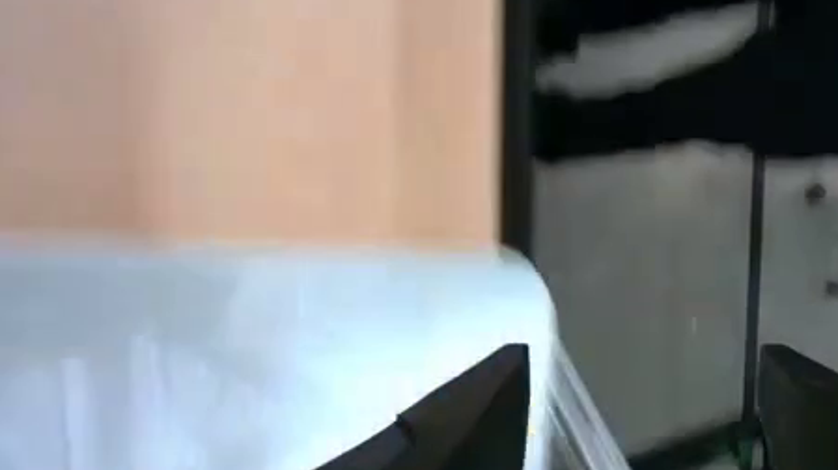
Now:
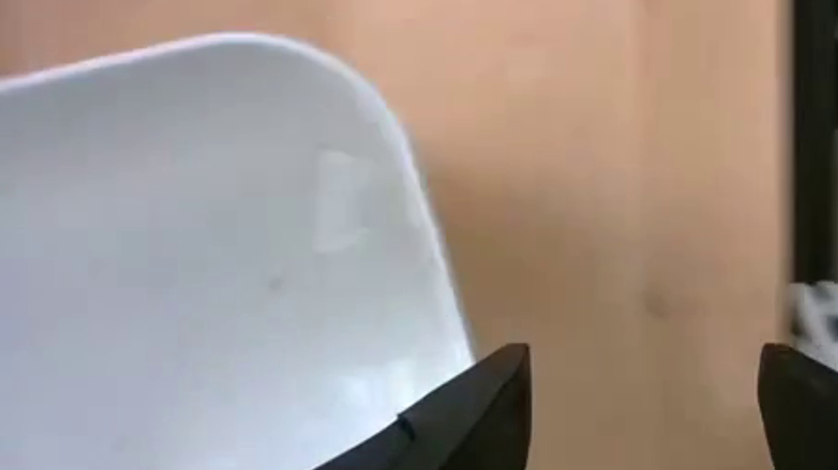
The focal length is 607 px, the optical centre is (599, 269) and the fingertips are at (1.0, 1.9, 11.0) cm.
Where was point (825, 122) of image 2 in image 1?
[525, 150]
